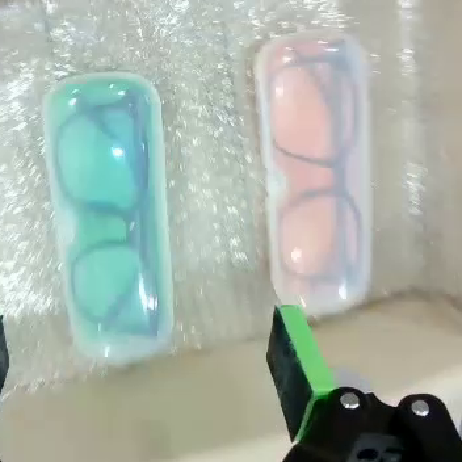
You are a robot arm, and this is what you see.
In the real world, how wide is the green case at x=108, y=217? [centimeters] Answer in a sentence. To grasp the green case at x=108, y=217, the gripper must open about 6.2 cm.
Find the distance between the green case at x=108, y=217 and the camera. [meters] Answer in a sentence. The distance from the camera to the green case at x=108, y=217 is 0.247 m.
